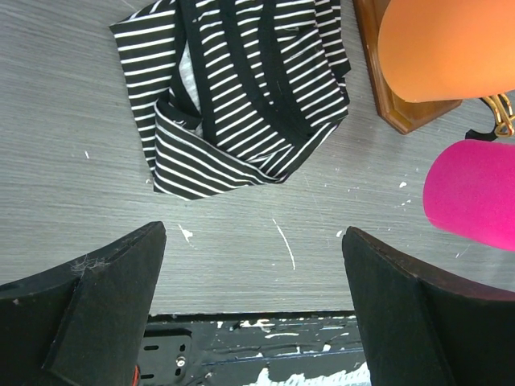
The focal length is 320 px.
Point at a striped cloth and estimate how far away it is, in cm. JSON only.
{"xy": [236, 90], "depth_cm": 29.0}
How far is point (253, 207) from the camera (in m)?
0.348
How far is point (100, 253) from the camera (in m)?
0.101
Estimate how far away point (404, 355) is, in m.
0.088
